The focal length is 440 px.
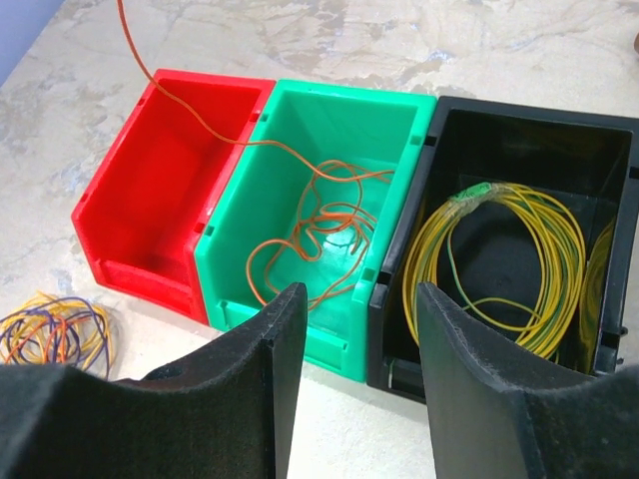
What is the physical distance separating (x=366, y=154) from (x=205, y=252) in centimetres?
15.2

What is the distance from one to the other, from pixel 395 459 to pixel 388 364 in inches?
2.84

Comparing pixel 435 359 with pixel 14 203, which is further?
pixel 14 203

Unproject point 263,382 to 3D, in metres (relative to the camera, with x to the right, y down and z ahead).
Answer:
(-0.011, 0.029, 0.087)

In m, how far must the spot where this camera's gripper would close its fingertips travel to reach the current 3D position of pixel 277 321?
0.049

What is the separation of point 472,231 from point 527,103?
12.0cm

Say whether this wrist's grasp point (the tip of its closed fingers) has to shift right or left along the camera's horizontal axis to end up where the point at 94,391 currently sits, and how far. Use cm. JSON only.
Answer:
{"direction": "left", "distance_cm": 3.5}

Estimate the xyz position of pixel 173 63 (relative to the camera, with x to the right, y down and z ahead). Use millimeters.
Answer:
(-162, -197, 506)

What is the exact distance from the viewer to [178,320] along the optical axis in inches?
14.48

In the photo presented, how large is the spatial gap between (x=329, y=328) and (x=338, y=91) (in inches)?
6.54

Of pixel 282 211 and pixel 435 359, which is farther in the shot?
pixel 282 211

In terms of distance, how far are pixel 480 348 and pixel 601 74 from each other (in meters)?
0.338

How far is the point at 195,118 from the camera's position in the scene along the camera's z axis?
39.9 centimetres

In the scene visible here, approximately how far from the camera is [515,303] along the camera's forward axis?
26.7 cm

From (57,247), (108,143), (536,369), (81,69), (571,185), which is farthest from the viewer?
(81,69)

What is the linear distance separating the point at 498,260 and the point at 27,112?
0.575 metres

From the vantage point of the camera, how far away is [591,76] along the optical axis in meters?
0.321

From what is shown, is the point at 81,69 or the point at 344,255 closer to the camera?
the point at 344,255

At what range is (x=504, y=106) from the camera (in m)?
0.248

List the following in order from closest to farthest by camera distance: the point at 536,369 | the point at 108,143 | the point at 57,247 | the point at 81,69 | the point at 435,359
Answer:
the point at 536,369 → the point at 435,359 → the point at 57,247 → the point at 108,143 → the point at 81,69

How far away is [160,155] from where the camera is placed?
386mm

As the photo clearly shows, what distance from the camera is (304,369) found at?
1.029 ft

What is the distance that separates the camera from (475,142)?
0.279 metres

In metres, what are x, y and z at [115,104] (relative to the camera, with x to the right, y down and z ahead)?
(-0.227, -0.151, 0.512)

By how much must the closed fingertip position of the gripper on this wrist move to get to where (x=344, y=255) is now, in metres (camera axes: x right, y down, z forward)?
(0.006, -0.005, 0.183)

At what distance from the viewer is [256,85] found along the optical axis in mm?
330

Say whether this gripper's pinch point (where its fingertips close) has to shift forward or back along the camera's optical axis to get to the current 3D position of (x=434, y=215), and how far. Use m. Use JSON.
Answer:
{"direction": "forward", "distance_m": 0.108}
